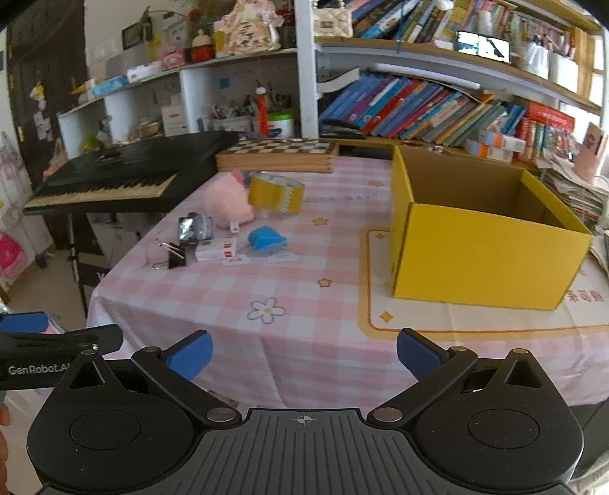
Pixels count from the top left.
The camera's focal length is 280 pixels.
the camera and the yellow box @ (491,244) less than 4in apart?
No
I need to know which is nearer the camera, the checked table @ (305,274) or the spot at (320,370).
spot at (320,370)
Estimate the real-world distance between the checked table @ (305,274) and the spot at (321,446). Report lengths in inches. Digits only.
11.6
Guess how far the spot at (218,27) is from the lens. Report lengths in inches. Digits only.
22.5
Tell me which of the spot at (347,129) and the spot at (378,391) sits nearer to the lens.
spot at (378,391)
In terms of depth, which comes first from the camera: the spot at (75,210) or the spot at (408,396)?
spot at (408,396)
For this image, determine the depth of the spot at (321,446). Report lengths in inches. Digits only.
1.8
